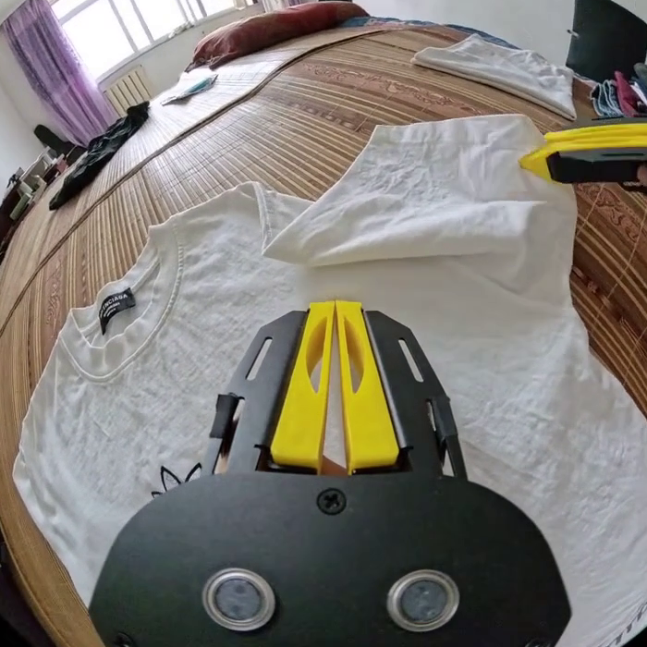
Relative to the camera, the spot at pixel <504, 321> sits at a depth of 20.1 cm.
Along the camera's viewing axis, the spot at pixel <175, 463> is 22.2 cm out.
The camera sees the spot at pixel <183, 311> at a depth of 28.8 cm.
